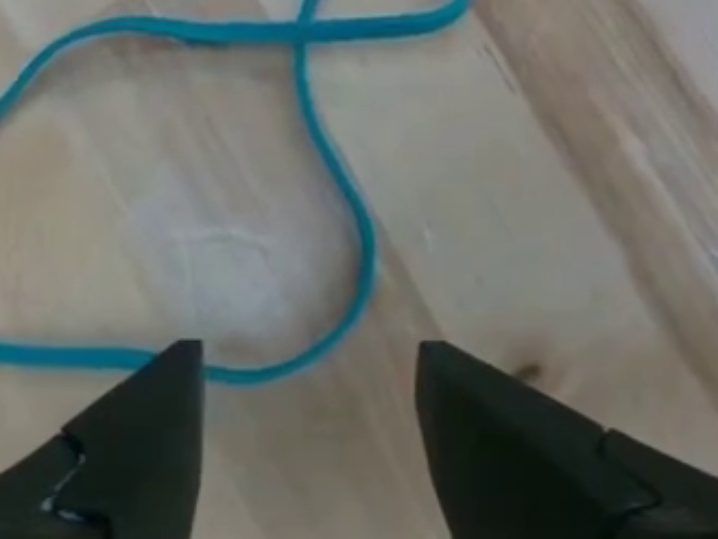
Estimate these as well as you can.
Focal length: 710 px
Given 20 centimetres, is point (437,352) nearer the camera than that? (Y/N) Y
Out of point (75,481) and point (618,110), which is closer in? point (75,481)
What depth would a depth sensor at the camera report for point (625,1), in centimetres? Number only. 12.5
